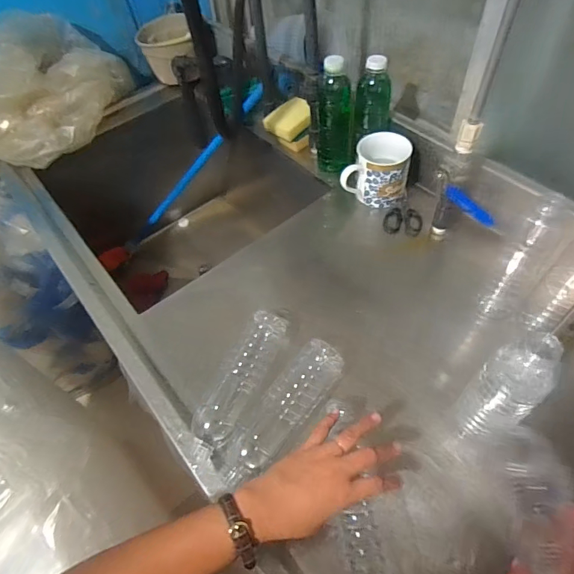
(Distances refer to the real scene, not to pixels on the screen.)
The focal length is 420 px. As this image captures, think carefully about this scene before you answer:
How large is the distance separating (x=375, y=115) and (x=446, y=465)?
553mm

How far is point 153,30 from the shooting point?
1.035 metres

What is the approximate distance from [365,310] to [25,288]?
34.74 inches

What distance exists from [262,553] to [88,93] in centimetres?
94.2

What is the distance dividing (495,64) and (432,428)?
0.443 m

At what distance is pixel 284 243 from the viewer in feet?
2.425

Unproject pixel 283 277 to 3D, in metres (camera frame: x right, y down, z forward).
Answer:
(-0.005, -0.015, 0.687)

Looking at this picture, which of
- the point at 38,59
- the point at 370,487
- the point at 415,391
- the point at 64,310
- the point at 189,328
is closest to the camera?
the point at 370,487

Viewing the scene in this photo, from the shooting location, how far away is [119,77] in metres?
0.976

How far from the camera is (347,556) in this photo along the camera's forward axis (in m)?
0.423

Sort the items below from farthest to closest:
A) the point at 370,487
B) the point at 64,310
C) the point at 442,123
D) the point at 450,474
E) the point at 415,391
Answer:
1. the point at 64,310
2. the point at 442,123
3. the point at 415,391
4. the point at 450,474
5. the point at 370,487

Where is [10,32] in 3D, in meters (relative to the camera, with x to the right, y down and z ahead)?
(-0.562, -0.518, 0.848)

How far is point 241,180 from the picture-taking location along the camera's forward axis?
3.931 ft

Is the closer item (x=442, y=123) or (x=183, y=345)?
(x=183, y=345)

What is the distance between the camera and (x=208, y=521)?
1.226 ft

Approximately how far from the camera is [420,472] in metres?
0.495

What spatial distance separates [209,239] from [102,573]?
1015mm

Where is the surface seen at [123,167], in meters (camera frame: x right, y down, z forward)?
(-0.442, -0.323, 1.127)

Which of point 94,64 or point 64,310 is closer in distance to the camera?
point 94,64

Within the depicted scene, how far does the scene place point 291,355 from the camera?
604 millimetres

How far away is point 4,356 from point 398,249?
0.788m

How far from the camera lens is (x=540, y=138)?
662 millimetres
